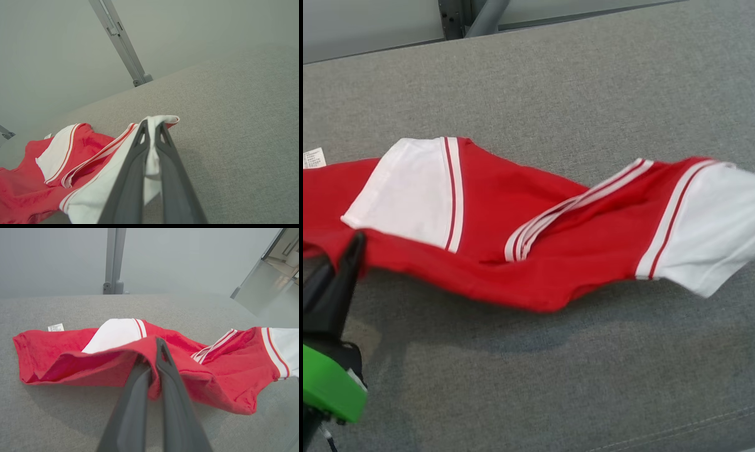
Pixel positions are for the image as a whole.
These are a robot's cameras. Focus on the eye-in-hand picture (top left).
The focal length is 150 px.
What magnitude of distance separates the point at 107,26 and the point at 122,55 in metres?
0.135

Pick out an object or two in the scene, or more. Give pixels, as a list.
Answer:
- sleeve cloth [152,149]

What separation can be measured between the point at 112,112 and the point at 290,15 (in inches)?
31.59

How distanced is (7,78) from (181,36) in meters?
0.901

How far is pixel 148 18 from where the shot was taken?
24.25 inches

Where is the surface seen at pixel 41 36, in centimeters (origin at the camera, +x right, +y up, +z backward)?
(-46.6, 32.6, -63.9)

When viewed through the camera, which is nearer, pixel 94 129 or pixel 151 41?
pixel 94 129

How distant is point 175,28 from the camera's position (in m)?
0.641

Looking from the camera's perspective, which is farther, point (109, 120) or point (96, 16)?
point (96, 16)

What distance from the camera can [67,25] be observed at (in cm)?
61.5

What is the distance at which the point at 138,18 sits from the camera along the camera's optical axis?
24.18 inches

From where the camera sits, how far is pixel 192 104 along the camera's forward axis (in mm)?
320

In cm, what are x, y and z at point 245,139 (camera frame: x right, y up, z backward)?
(14.4, -4.1, -23.2)

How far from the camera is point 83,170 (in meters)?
0.265

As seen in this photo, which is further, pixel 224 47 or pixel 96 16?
pixel 224 47

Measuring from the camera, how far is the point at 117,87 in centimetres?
82.7

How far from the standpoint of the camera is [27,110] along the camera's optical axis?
2.983 feet

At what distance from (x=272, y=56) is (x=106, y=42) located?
59.8 centimetres
